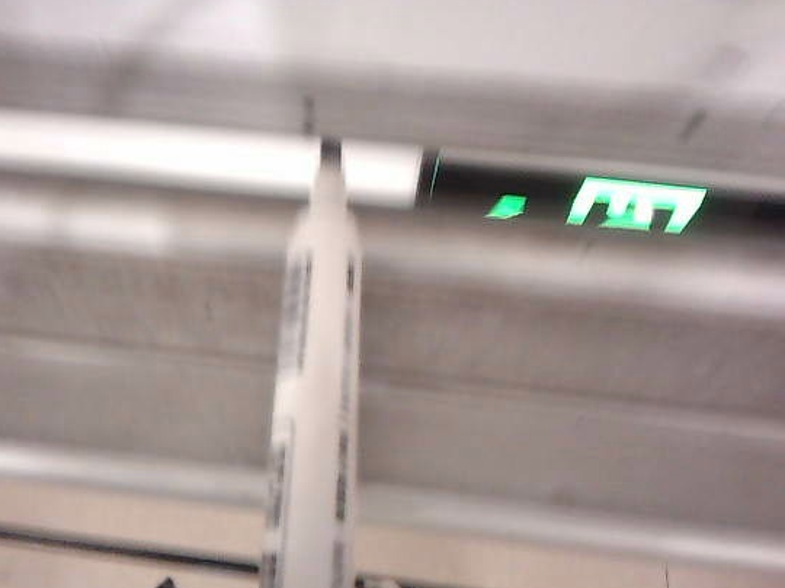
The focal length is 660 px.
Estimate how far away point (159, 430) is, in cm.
13.1
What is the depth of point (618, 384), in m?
0.135
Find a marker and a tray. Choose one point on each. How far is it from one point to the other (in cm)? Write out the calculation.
Marker: pixel (313, 431), depth ≈ 10.8 cm
Tray: pixel (73, 138), depth ≈ 14.3 cm
Offset across the image ≈ 7.9 cm
Depth offset = 14.3 − 10.8 = 3.5 cm
Distance = √(offset across the image² + depth offset²) = √(7.9² + 3.5²) = 8.6 cm
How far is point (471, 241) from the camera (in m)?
0.144
